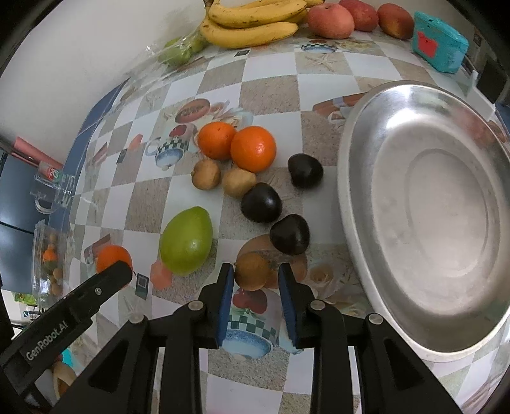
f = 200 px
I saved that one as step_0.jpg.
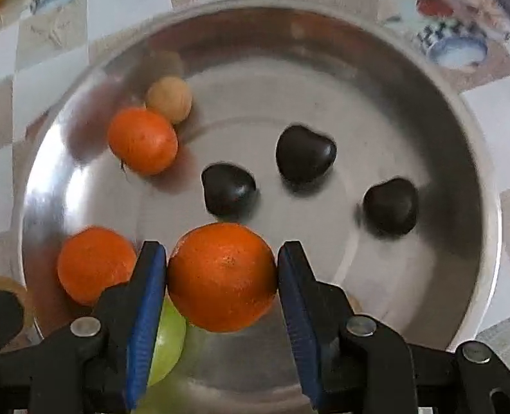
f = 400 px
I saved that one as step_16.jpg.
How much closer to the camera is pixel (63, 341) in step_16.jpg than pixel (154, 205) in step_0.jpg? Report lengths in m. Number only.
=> 0.114
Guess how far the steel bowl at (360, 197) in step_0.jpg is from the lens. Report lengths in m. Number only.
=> 0.114
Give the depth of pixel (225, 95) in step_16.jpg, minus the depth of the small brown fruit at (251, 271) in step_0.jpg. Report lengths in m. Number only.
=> 0.095
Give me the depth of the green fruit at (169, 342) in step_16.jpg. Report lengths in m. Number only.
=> 0.158
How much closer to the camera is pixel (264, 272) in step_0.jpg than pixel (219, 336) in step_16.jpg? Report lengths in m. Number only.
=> 0.058
